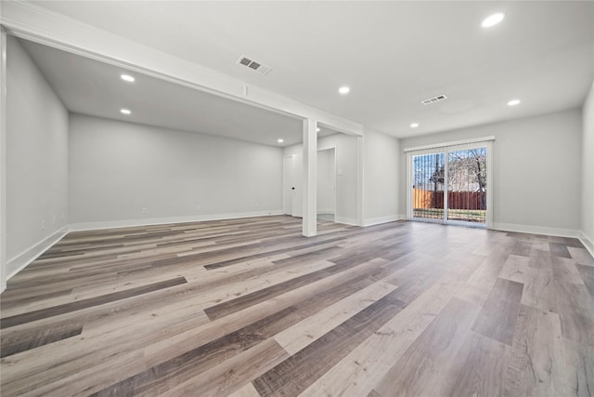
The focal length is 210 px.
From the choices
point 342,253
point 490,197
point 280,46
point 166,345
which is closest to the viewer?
point 166,345

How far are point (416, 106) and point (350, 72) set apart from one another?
2.06 meters

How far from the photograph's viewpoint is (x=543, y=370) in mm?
1124

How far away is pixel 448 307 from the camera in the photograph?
68.1 inches

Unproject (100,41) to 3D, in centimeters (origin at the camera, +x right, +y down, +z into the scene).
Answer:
(-219, -175, 232)

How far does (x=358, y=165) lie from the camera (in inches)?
225

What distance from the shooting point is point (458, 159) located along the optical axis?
5.96 m

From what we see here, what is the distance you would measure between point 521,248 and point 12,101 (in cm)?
730

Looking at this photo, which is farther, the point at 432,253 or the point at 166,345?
the point at 432,253

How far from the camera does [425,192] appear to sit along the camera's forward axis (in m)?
6.61

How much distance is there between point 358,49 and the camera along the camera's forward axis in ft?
8.55

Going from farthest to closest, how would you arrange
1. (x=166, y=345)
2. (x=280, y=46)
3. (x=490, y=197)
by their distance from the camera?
(x=490, y=197), (x=280, y=46), (x=166, y=345)

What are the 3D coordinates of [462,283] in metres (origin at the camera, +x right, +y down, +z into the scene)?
(1.73, 0.88, 2.17)

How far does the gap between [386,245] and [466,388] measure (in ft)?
8.84

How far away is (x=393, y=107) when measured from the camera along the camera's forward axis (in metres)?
4.39

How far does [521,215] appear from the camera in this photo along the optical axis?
193 inches

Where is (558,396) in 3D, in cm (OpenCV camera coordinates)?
(123, 93, 98)

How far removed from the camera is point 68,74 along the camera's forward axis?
317 centimetres

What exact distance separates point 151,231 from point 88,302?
336 cm

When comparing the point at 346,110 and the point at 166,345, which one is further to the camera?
the point at 346,110

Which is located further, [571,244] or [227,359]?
[571,244]

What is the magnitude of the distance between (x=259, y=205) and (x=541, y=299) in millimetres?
6900

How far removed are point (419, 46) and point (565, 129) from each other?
4569 mm
